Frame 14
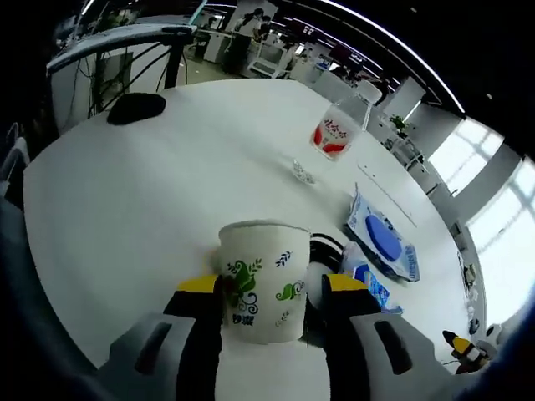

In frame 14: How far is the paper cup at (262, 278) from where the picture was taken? 9.6 cm
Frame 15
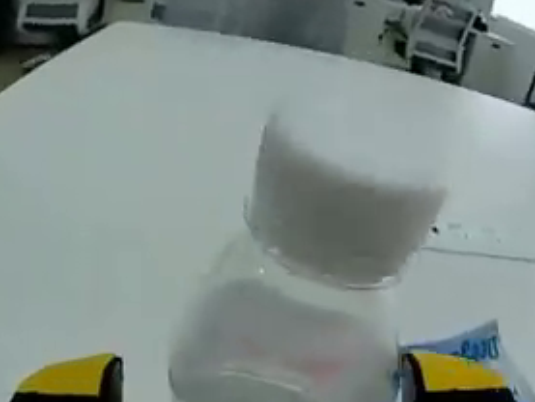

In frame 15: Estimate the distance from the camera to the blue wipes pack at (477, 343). 22.1 cm
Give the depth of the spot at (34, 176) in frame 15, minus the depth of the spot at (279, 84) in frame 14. -30.5 cm
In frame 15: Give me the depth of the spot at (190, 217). 31.3 cm
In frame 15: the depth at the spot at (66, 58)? 55.5 cm
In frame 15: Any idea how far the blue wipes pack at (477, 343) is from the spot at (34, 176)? 36.4 cm
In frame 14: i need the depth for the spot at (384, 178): 48.5 cm
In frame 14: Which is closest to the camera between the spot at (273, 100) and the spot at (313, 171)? the spot at (313, 171)
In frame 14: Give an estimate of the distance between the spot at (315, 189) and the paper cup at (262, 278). 20.1 cm
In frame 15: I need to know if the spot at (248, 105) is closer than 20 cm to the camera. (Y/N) N
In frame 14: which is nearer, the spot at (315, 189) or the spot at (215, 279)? the spot at (215, 279)
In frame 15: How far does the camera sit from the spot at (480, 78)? 284.5 cm
